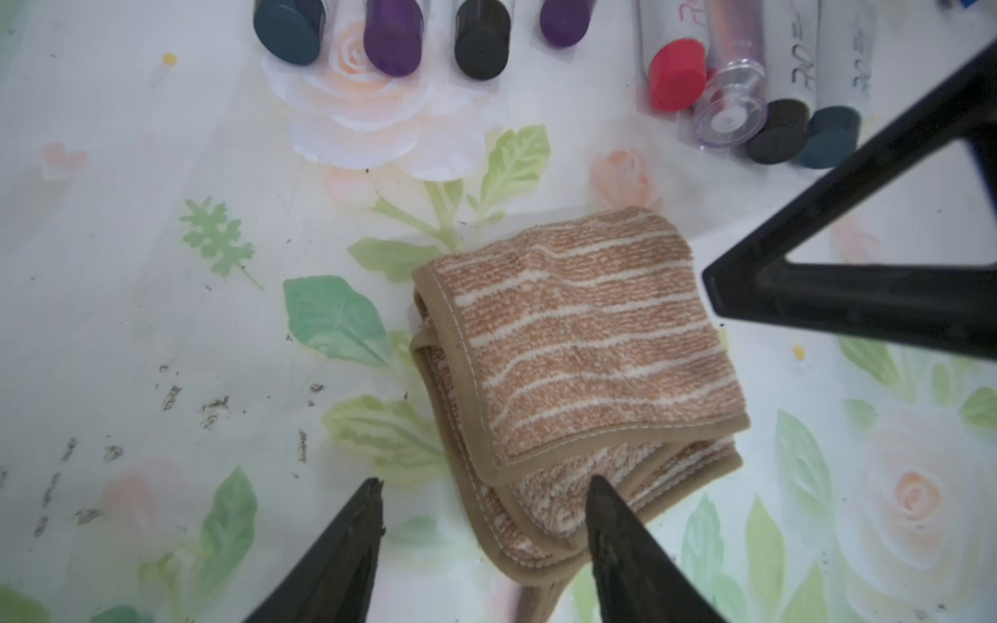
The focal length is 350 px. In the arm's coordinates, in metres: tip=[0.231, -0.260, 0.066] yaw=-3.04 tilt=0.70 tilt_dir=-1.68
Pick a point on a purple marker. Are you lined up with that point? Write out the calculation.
Purple marker: at (390, 37)
Going straight down, the gripper lands at: (477, 472)
Offset right in the picture ~ -0.040 m
Offset up in the picture ~ 0.178 m
Picture right, in the arm's axes = (cos(yaw), sin(yaw)) = (cos(-3.04), sin(-3.04)) = (-0.995, -0.101)
Picture up, in the arm's axes = (-sin(yaw), cos(yaw)) = (0.101, -0.995)
Move = offset right * picture right + offset up * picture up = -0.040 * (-0.995, -0.101) + 0.178 * (0.101, -0.995) = (0.058, -0.173) m
Target = tip + move = (0.231, -0.260) + (0.058, -0.173) = (0.289, -0.433) m
Length of the move = sqrt(0.058**2 + (-0.173)**2) = 0.182 m
Lined up (within 0.02 m)? 0.182 >= 0.02, so no
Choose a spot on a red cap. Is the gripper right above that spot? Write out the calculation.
Red cap: at (677, 72)
Going straight down, the gripper lands at: (477, 472)
Offset right in the picture ~ 0.107 m
Offset up in the picture ~ 0.180 m
Picture right, in the arm's axes = (cos(yaw), sin(yaw)) = (cos(-3.04), sin(-3.04)) = (-0.995, -0.101)
Picture up, in the arm's axes = (-sin(yaw), cos(yaw)) = (0.101, -0.995)
Move = offset right * picture right + offset up * picture up = 0.107 * (-0.995, -0.101) + 0.180 * (0.101, -0.995) = (-0.088, -0.190) m
Target = tip + move = (0.231, -0.260) + (-0.088, -0.190) = (0.143, -0.450) m
Length of the move = sqrt((-0.088)**2 + (-0.190)**2) = 0.209 m
Lined up (within 0.02 m)? 0.209 >= 0.02, so no
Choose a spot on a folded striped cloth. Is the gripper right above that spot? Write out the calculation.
Folded striped cloth: at (583, 350)
Going straight down, the gripper lands at: (477, 472)
Offset right in the picture ~ 0.040 m
Offset up in the picture ~ 0.042 m
Picture right, in the arm's axes = (cos(yaw), sin(yaw)) = (cos(-3.04), sin(-3.04)) = (-0.995, -0.101)
Picture up, in the arm's axes = (-sin(yaw), cos(yaw)) = (0.101, -0.995)
Move = offset right * picture right + offset up * picture up = 0.040 * (-0.995, -0.101) + 0.042 * (0.101, -0.995) = (-0.036, -0.046) m
Target = tip + move = (0.231, -0.260) + (-0.036, -0.046) = (0.195, -0.306) m
Length of the move = sqrt((-0.036)**2 + (-0.046)**2) = 0.058 m
Lined up (within 0.02 m)? 0.058 >= 0.02, so no
